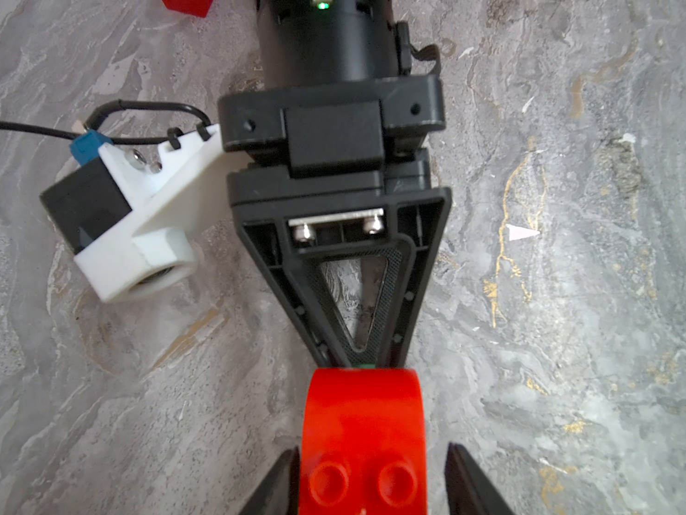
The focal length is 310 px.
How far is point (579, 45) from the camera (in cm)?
21.1
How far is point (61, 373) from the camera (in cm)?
17.8
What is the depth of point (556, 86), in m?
0.205
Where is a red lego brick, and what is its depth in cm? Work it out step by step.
Location: (364, 476)
Edge pixels: (301, 461), (425, 461)
Size in pixels = 425 − 301 = 124 px
True size ≈ 3.1 cm
Depth = focal length × true size / size in pixels = 310 × 3.1 / 124 = 7.8 cm
